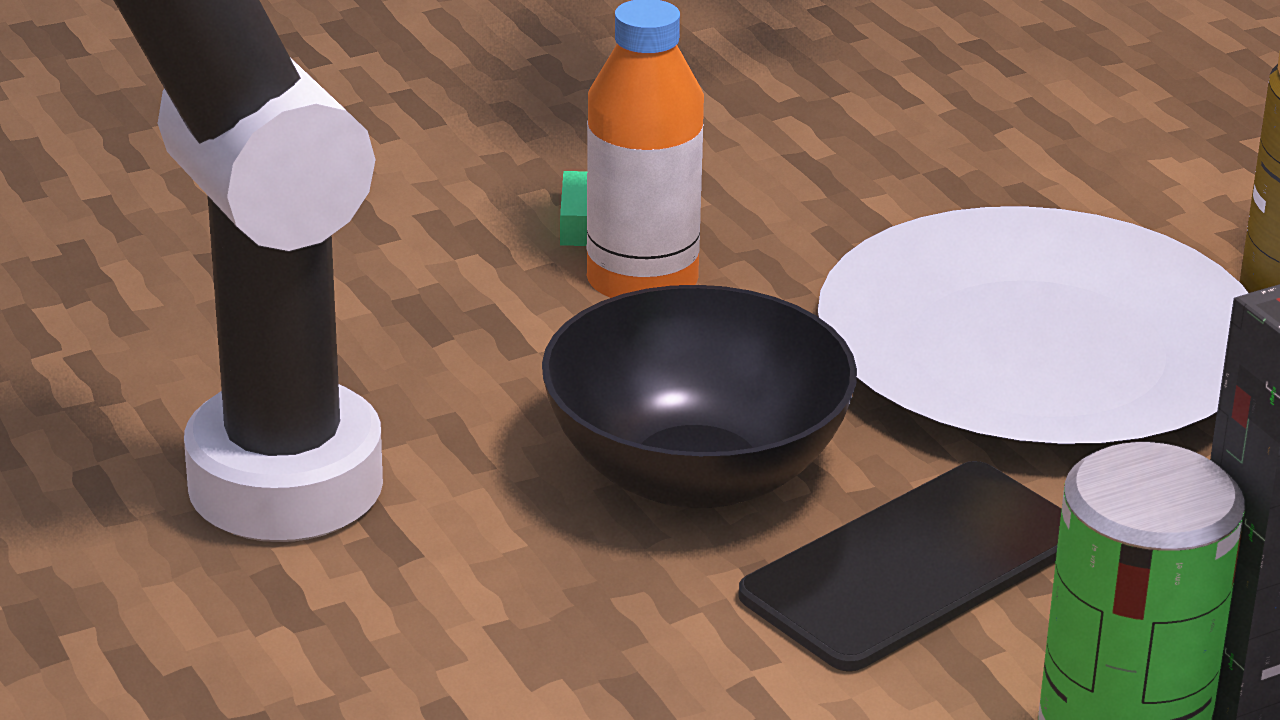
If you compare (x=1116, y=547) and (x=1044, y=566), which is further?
(x=1044, y=566)

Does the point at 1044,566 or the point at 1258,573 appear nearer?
the point at 1258,573

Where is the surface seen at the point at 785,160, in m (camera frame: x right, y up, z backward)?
(0.076, 0.104, -1.553)

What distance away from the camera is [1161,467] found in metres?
1.107

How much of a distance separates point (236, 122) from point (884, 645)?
0.332 m

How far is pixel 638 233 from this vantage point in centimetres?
141.0

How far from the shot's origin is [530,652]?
3.951 ft

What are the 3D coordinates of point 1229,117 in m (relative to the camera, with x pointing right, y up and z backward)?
(0.317, 0.130, -1.601)

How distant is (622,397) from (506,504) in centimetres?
8.2

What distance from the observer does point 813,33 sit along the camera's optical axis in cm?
167.8

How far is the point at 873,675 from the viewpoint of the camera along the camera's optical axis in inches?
47.05

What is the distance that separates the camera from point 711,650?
47.52 inches

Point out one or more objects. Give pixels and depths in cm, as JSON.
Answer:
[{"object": "plate", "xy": [1035, 323], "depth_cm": 141.4}, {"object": "bottle", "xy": [644, 157], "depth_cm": 138.8}]

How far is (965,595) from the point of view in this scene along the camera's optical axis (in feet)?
4.027

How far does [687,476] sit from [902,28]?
519 millimetres

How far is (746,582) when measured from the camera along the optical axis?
1.232 meters

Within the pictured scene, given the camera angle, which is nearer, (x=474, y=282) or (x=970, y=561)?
(x=970, y=561)

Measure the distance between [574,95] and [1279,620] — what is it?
0.605 metres
